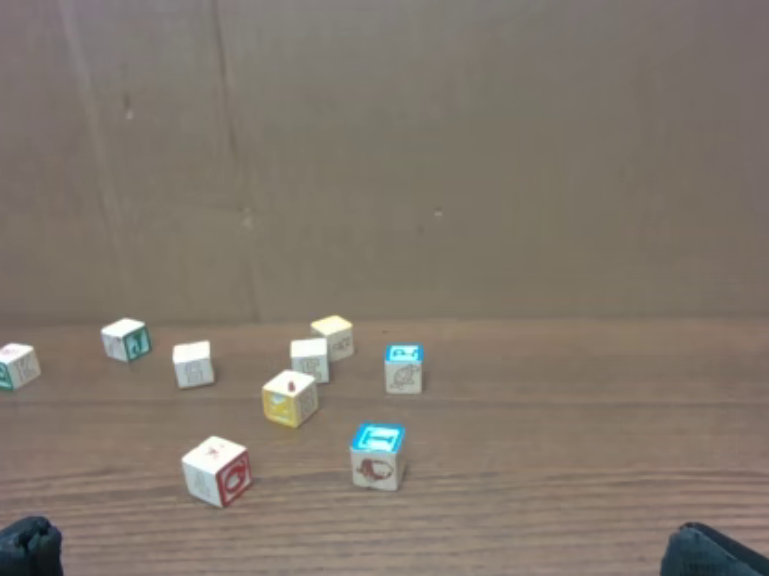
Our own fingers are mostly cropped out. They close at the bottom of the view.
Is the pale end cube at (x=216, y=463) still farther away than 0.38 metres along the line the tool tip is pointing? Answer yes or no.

No.

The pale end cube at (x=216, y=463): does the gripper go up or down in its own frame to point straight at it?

In the end effector's frame, pointing straight at the pale end cube at (x=216, y=463) requires the gripper to move down.

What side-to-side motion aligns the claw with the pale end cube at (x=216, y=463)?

0.102 metres left to line up with the pale end cube at (x=216, y=463).

